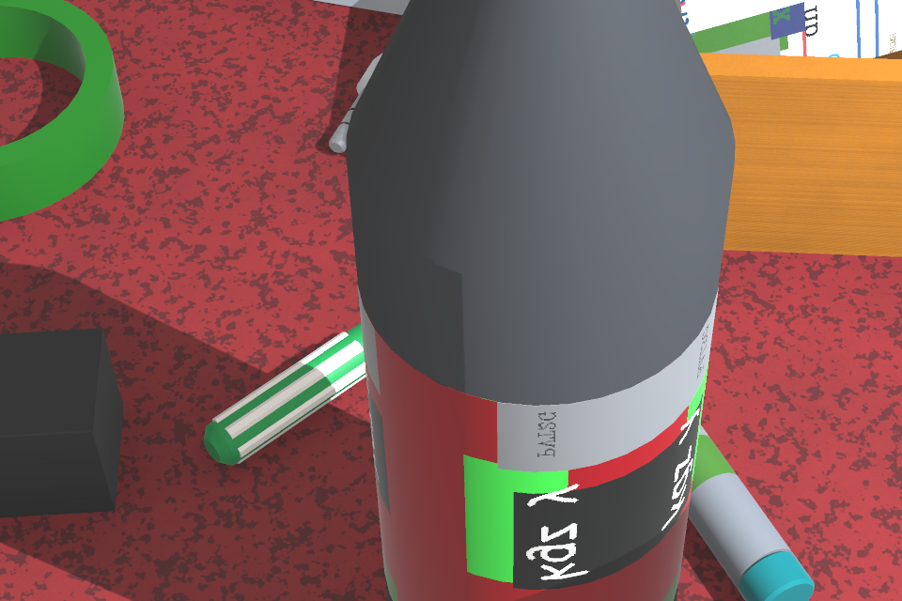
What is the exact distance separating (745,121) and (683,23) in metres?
0.215

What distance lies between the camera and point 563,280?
0.323 meters

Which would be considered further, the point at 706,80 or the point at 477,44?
the point at 706,80

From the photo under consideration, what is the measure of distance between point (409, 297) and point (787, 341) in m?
0.242

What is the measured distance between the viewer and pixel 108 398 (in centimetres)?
51.7

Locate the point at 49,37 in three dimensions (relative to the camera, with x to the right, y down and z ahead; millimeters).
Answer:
(-144, -95, 639)

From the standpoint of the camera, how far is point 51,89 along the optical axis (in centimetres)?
64.1

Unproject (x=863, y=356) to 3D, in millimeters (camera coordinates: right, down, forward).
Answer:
(128, 17, 550)

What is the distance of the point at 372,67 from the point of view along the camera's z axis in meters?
0.628

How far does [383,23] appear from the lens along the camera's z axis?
660mm

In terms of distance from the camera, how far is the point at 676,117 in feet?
1.054

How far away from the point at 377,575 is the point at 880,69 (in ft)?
0.684

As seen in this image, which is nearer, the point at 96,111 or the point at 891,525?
the point at 891,525

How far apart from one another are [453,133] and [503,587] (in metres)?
0.127

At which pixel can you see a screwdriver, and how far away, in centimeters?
(287, 399), 52.6 centimeters

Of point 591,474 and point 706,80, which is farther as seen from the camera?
point 591,474

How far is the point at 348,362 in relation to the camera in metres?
0.536

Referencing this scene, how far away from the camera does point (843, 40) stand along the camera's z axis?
572mm
